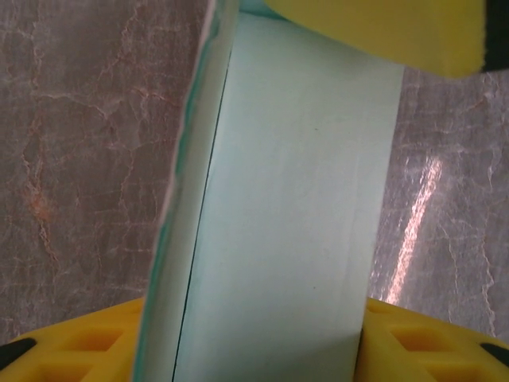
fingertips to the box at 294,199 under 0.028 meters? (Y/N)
N
